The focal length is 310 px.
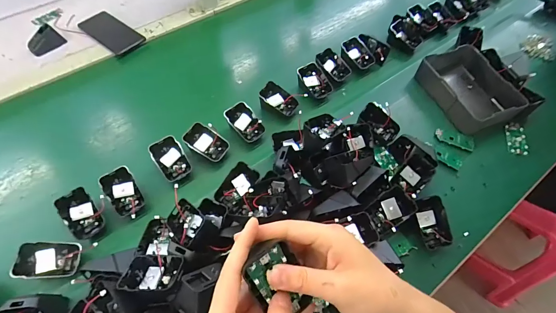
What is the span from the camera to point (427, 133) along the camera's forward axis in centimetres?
54.5

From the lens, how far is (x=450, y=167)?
0.50 m

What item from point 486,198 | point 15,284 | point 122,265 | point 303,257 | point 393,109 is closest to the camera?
point 303,257

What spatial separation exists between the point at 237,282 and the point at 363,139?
34.4 cm

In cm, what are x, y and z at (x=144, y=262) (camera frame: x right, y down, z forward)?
(-15.9, 12.5, 36.8)

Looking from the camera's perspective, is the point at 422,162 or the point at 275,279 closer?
the point at 275,279

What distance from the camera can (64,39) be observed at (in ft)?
2.23

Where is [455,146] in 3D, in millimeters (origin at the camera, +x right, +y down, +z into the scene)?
(301, -17, 524)

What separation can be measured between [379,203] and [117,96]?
58.9cm

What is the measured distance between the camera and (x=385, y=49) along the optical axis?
62.6cm

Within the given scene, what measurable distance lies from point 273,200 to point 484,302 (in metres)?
1.04

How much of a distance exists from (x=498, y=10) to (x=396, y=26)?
1.164ft

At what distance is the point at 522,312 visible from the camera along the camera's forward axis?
3.389 ft

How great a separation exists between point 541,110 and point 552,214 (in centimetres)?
36.9

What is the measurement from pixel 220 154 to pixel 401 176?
287 millimetres

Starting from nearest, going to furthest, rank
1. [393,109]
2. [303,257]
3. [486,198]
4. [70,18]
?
[303,257]
[486,198]
[393,109]
[70,18]

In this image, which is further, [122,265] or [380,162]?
[380,162]

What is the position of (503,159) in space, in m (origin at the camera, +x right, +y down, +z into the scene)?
(0.380, 0.005, 0.522)

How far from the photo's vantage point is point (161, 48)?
0.69 meters

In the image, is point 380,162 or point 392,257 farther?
point 380,162

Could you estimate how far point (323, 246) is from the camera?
0.25 metres

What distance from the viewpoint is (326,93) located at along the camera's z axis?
58.1 cm

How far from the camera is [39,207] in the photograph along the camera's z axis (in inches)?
18.72
